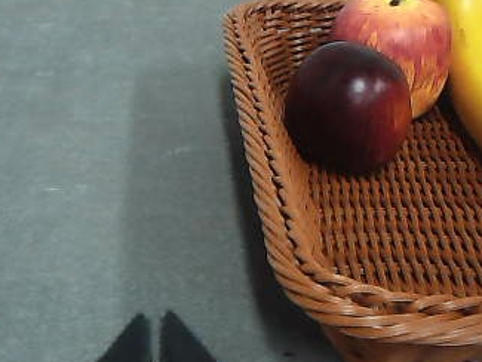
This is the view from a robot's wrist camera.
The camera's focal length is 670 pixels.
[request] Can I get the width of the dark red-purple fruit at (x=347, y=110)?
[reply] Roughly 61 mm.
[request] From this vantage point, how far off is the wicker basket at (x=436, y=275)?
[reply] 290 mm or so.
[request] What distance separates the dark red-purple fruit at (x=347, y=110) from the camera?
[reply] Looks like 324 mm.
